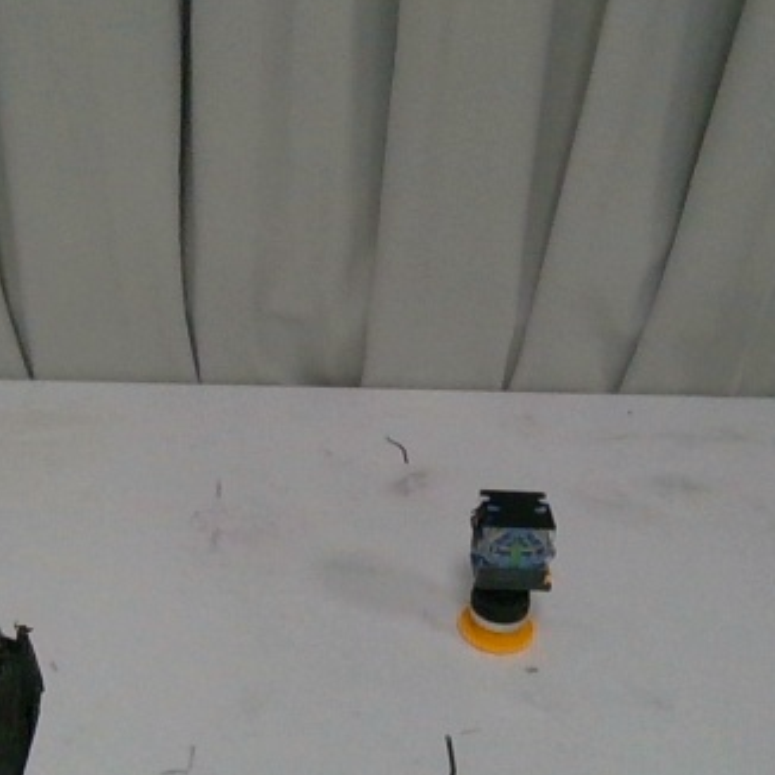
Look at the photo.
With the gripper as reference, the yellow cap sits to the right.
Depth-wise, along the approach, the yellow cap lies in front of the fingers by 28.0 centimeters.
